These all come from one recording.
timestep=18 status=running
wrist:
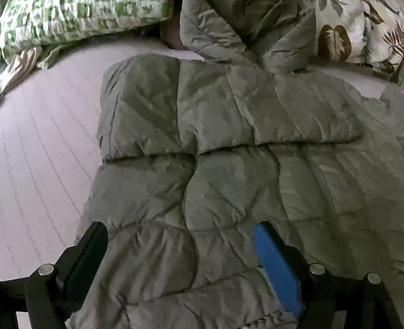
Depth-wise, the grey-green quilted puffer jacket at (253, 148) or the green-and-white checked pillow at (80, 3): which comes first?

The grey-green quilted puffer jacket.

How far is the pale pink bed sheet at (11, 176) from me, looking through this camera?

Approx. 0.228 m.

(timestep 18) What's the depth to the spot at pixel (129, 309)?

Approx. 0.134 m.

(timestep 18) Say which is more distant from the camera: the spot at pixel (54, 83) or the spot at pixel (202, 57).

The spot at pixel (202, 57).

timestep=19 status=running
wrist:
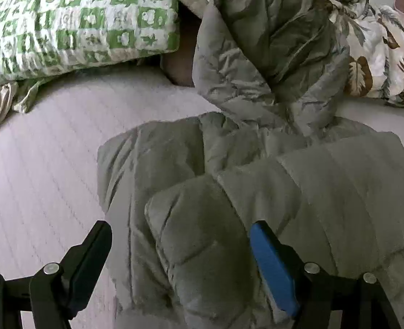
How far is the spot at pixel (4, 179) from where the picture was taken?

Approx. 0.239 m.

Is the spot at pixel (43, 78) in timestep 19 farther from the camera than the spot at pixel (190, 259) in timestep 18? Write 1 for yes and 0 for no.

1

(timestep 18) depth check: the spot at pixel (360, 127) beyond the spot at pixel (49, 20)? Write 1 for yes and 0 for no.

0

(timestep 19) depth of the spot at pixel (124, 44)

Approx. 0.306 m.

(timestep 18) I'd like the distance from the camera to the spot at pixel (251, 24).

Approx. 0.402 m.

